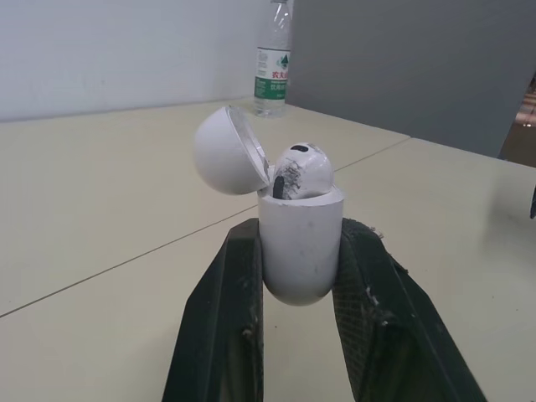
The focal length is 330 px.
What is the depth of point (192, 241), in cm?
26.8
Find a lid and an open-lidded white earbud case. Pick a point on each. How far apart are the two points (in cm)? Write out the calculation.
Lid: pixel (231, 163), depth ~ 7.3 cm
Open-lidded white earbud case: pixel (300, 201), depth ~ 7.2 cm
Difference across the image ~ 1.7 cm
Depth difference = 7.3 - 7.2 = 0.1 cm
Distance = sqrt(difference across the image**2 + depth difference**2) = sqrt(1.7**2 + 0.1**2) = 1.7 cm
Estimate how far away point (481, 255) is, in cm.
29.6
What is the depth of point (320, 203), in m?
0.07
